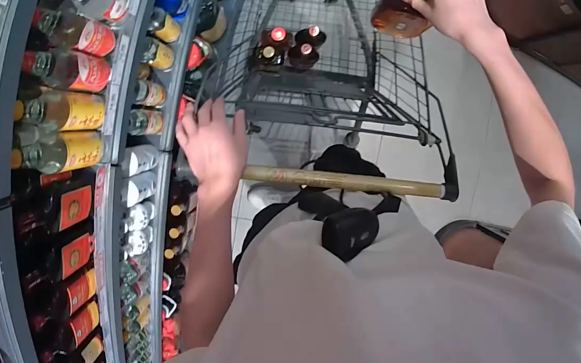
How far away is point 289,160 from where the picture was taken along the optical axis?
59.04 inches

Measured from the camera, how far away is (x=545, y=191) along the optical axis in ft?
1.11

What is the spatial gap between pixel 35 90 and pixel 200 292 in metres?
0.46

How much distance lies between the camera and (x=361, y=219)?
0.41 m

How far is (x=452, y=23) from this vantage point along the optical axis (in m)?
0.36

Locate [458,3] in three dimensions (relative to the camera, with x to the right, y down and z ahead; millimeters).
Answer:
(232, -244, 355)

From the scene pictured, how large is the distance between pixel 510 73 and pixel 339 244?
0.31 meters

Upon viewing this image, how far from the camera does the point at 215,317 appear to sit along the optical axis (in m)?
0.43

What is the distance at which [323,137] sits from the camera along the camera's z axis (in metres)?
1.37

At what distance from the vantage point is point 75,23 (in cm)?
40.5

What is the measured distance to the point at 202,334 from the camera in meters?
0.42

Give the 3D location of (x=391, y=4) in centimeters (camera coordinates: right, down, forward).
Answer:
(17.7, -30.8, 48.9)

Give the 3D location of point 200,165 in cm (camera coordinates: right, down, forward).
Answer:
(-14.1, -2.6, 50.1)

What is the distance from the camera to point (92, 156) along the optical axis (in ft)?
1.77

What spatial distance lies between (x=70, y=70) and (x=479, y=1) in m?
0.64
